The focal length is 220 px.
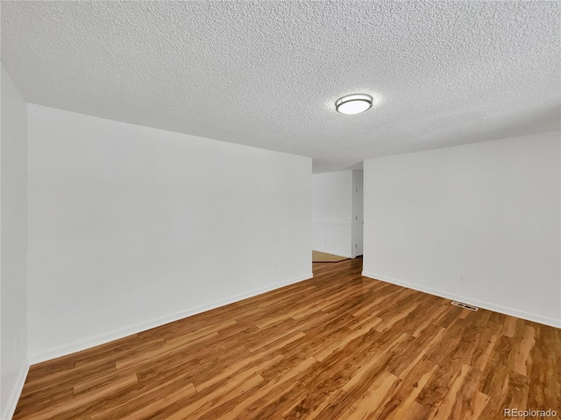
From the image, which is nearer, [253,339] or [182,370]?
[182,370]

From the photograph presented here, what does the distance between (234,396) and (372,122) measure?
2.85m

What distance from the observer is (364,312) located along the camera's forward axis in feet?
9.65

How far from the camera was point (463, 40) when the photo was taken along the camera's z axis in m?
1.20

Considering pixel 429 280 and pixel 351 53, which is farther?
pixel 429 280

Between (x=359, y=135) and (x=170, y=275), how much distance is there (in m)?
3.01

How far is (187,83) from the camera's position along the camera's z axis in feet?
5.42

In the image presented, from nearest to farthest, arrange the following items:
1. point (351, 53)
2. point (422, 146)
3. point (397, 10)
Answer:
point (397, 10), point (351, 53), point (422, 146)

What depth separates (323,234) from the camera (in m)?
6.62

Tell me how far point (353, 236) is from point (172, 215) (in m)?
4.62

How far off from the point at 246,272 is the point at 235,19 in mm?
3117

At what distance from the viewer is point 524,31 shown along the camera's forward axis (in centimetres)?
113

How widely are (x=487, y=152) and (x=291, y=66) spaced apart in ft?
10.9

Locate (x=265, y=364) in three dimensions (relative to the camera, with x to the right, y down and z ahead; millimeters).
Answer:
(-140, 1413, 1997)

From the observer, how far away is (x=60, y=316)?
2094mm

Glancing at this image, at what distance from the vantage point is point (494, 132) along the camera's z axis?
2.72 meters

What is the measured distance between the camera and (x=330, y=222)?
20.9 ft

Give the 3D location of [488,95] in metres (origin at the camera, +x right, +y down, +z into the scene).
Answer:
(1.73, -0.95, 1.81)

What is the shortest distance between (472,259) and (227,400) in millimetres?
3682

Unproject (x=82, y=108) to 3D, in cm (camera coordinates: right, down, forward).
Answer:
(-187, -96, 206)

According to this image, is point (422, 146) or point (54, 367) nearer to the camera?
point (54, 367)

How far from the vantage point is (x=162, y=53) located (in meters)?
1.31

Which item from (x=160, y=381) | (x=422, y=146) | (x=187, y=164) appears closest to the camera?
(x=160, y=381)
